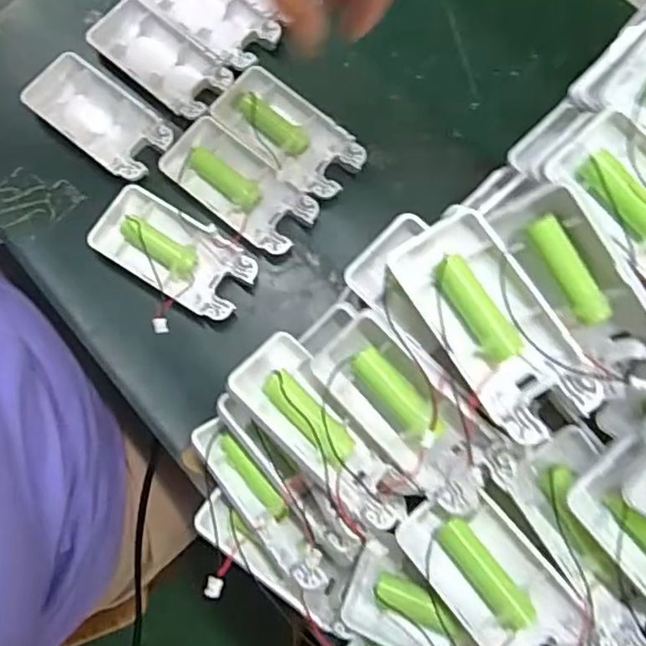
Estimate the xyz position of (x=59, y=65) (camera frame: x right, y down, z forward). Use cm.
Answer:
(-16.9, -16.5, 37.7)

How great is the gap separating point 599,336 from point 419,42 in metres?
0.23

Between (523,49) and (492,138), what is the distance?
7.0 centimetres

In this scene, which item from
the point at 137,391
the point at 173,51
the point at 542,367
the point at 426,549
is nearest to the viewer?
the point at 542,367

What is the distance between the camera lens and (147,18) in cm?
38.8

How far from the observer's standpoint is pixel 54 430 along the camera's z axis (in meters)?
0.35

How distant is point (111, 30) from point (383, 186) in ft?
0.67

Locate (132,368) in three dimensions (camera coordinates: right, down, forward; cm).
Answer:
(-11.0, 2.4, 35.5)

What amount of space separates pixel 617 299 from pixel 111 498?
1.084ft

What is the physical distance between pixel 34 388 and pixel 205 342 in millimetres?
97

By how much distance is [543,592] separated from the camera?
0.966ft

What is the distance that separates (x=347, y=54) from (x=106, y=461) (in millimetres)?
312

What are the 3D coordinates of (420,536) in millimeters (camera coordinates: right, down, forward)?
(43, 95, 304)

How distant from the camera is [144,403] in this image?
13.81 inches

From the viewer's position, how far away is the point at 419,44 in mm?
403

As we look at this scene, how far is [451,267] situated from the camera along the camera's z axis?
0.27 meters

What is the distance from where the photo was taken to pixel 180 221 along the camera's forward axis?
35.8 centimetres

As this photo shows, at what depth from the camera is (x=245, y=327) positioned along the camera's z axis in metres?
0.36

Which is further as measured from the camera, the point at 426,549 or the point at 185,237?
the point at 185,237

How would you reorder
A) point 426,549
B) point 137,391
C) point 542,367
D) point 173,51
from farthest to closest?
point 173,51, point 137,391, point 426,549, point 542,367

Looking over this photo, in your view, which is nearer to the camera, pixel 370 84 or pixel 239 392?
pixel 239 392

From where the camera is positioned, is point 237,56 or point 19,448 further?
point 237,56

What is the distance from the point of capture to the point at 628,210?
269 millimetres
